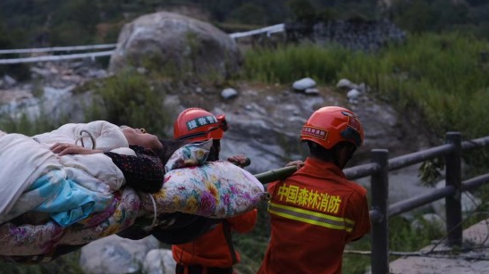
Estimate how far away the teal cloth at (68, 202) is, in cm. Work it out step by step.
Edge pixels: (33, 184), (90, 215)
True span ≈ 20.8 cm
Apparent span = √((90 − 33)² + (215 − 184)²) = 65 px
Focal length ≈ 800 px
Depth = focal length × true span / apparent span = 800 × 20.8 / 65 = 256.0 cm
